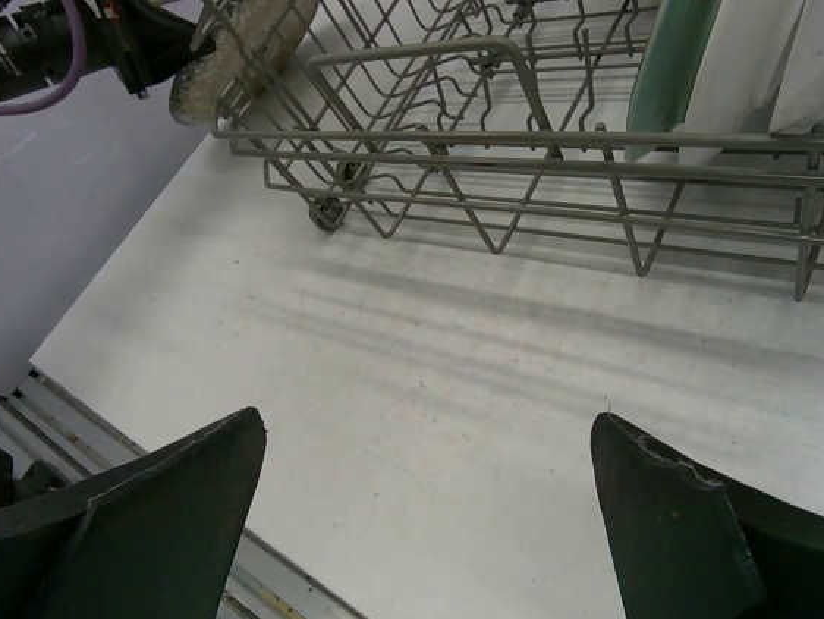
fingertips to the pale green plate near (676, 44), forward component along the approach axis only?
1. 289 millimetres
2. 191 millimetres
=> 2. 191 millimetres
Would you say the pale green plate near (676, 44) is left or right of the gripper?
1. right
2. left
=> 1. right
